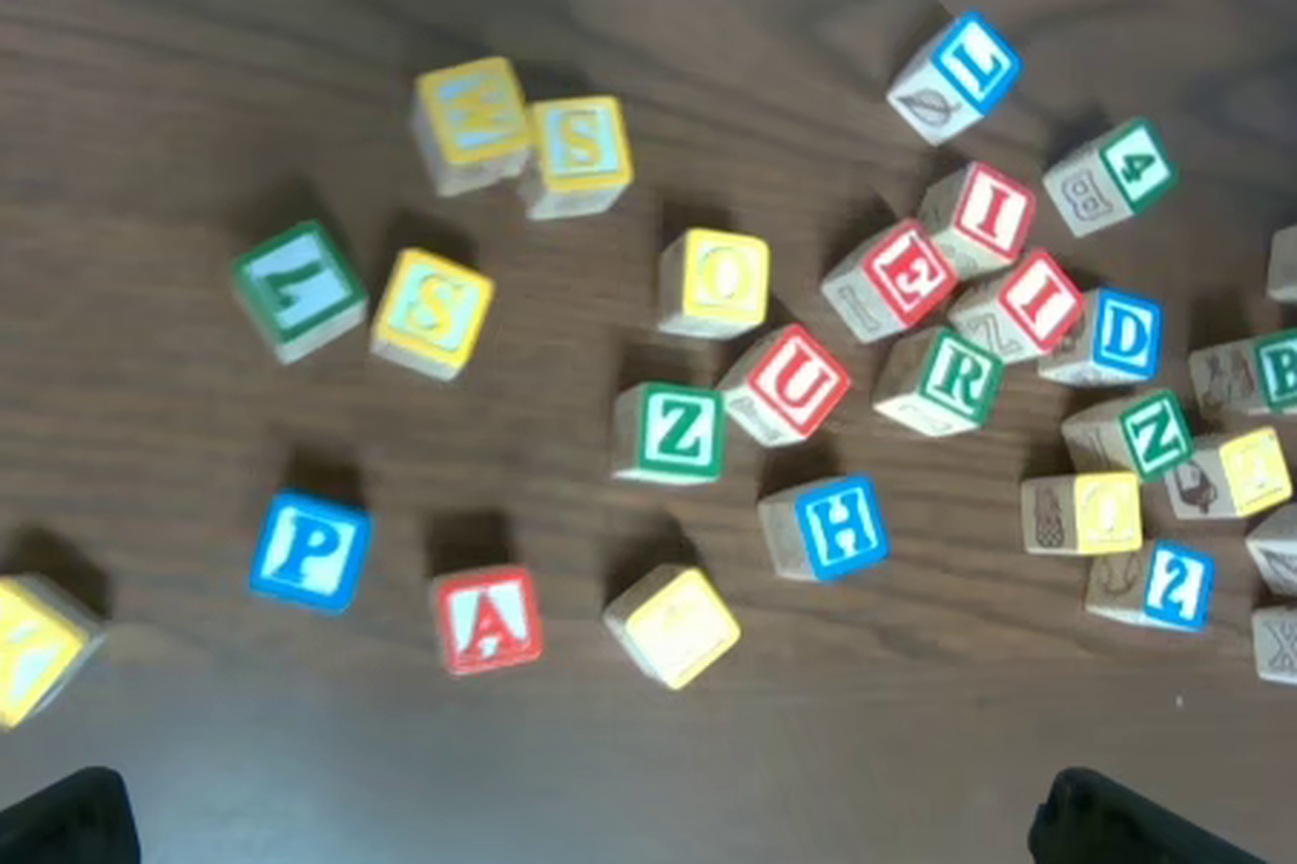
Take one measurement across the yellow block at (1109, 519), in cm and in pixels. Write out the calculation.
Physical size ≈ 2.9 cm
Edge pixels: (1109, 475), (1109, 552)
Size in pixels = 552 − 475 = 77 px
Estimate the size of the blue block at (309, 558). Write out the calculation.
Physical size ≈ 3.2 cm
Edge pixels: (297, 601), (326, 499)
Size in pixels = √((326 − 297)² + (601 − 499)²) = 106 px
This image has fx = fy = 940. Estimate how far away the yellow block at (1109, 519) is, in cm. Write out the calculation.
Distance from the camera = focal length × physical size ÷ size in pixels = 940 × 2.9 ÷ 77 = 35.4 cm
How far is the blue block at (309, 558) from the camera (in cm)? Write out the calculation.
Distance from the camera = focal length × physical size ÷ size in pixels = 940 × 3.2 ÷ 106 = 28.4 cm
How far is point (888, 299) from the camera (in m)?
0.332
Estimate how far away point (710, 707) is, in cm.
34.1
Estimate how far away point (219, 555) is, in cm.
30.2
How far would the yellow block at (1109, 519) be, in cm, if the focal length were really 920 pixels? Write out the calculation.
Distance from the camera = focal length × physical size ÷ size in pixels = 920 × 2.9 ÷ 77 = 34.6 cm
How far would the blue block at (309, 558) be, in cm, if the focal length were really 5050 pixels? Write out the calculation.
Distance from the camera = focal length × physical size ÷ size in pixels = 5050 × 3.2 ÷ 106 = 152.5 cm
